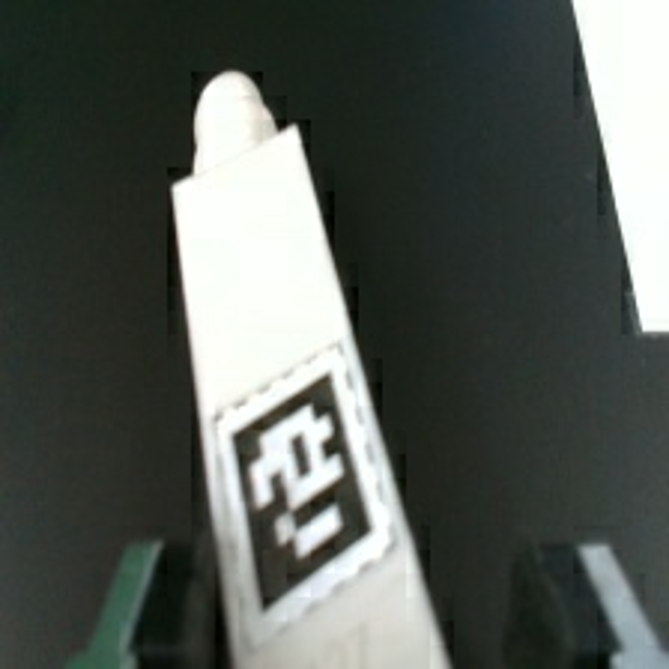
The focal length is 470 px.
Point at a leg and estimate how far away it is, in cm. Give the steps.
Pixel: (285, 330)
Edges: (197, 409), (358, 364)
Size in pixels = sqrt((358 - 197)^2 + (409 - 364)^2) = 167 px
True size ≈ 3.1 cm
Distance = focal length * true size / size in pixels = 470 * 3.1 / 167 = 8.7 cm
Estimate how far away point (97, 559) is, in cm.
11.4
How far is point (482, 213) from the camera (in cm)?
14.1
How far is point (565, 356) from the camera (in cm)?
12.3
